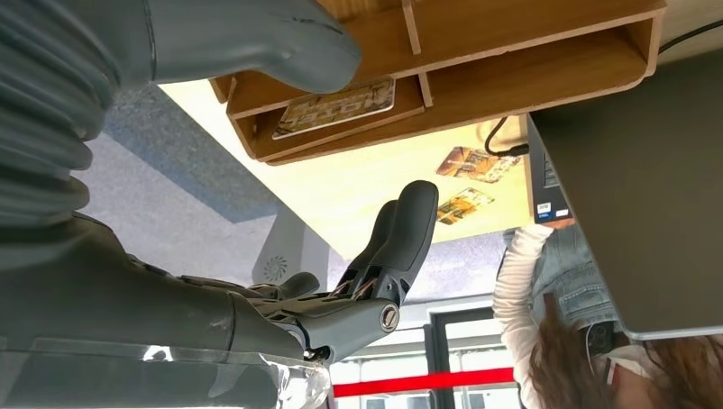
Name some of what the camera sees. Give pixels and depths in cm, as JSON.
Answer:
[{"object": "card", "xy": [334, 107], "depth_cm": 16.9}]

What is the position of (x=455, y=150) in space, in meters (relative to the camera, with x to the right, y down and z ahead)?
(0.103, -0.058, 0.424)

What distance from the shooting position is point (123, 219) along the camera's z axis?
7.064 ft

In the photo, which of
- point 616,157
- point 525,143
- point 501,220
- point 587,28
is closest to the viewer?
point 587,28

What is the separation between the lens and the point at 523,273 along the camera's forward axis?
0.827 meters

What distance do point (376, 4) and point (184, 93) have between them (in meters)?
0.213

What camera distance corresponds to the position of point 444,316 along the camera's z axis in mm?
4072

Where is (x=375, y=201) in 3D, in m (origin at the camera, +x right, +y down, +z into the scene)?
(0.018, -0.004, 0.506)

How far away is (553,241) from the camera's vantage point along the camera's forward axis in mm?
812

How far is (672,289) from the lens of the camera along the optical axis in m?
0.174

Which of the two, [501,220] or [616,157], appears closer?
[616,157]

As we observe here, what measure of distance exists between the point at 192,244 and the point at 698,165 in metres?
2.568

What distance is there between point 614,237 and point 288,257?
1258 mm

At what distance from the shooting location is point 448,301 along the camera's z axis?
3845 millimetres

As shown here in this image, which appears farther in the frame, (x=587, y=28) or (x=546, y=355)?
(x=546, y=355)

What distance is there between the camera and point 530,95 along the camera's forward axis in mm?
180

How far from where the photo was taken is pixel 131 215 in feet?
6.934

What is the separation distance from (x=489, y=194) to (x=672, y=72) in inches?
8.93
